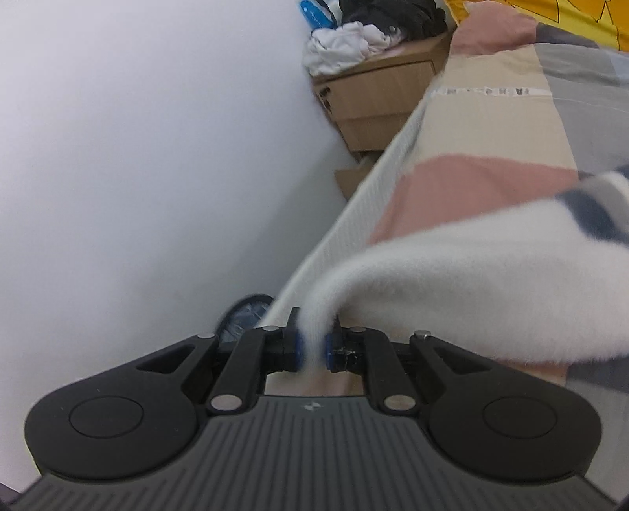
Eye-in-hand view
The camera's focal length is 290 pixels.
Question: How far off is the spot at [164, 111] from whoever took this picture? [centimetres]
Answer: 59.1 cm

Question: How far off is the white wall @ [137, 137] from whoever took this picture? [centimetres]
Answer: 55.9 cm

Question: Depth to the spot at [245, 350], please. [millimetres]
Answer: 89 mm

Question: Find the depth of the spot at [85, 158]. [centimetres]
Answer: 47.9 cm

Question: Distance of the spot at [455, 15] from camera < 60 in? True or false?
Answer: true

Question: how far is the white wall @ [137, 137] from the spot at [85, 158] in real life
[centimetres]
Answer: 13.7 cm

